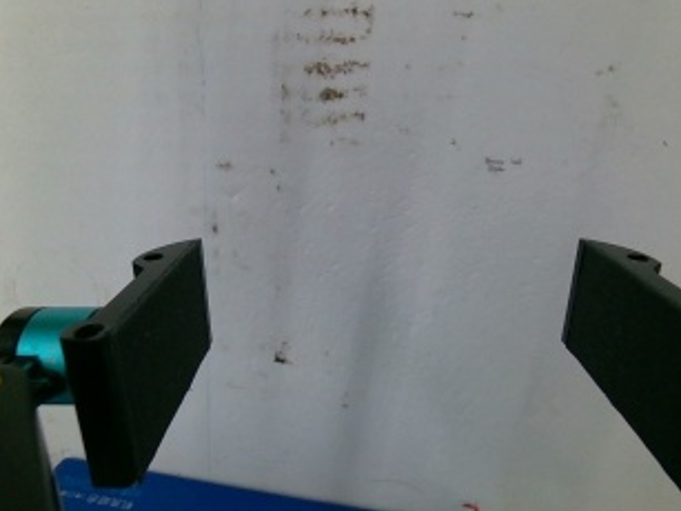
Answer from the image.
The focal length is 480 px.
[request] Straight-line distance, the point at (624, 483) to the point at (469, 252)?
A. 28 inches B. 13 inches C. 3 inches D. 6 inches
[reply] D
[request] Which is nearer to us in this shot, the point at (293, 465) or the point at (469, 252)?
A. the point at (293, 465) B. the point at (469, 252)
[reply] B
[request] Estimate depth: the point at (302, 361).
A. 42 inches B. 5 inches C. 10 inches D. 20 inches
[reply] C
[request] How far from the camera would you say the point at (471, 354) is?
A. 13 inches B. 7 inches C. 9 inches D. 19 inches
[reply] C
